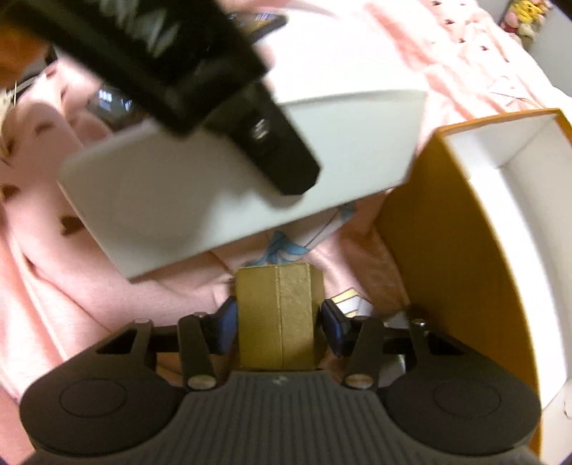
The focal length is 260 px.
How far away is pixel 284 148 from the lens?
2.96 inches

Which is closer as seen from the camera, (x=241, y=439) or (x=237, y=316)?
(x=241, y=439)

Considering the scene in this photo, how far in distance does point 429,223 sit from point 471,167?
0.127 meters

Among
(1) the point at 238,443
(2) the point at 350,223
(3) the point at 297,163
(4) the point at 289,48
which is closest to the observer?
(1) the point at 238,443

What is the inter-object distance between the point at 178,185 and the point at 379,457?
0.090 metres

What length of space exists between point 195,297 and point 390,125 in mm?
137

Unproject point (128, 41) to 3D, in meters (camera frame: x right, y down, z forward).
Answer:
(-0.028, -0.037, 0.032)

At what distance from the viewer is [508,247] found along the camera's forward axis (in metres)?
0.194

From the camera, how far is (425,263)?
0.465 feet

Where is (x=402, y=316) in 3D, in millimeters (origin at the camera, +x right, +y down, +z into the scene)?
(85, 52, 170)

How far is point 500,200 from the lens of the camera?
7.99 inches

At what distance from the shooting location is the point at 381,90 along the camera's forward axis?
87mm

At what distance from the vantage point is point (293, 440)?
39 millimetres

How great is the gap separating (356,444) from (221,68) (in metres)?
0.076

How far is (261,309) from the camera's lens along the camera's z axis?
0.117 meters

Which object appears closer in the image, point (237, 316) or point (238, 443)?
point (238, 443)

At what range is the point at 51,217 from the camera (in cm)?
9.4

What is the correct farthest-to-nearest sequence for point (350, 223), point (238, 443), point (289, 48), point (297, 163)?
point (350, 223) → point (289, 48) → point (297, 163) → point (238, 443)

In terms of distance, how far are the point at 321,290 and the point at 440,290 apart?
2.82 inches

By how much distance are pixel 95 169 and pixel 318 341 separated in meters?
0.112

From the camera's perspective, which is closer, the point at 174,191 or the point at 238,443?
the point at 238,443

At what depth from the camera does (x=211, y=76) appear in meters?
0.046

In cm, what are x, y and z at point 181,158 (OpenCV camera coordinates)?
(-3.1, -2.6, 7.6)
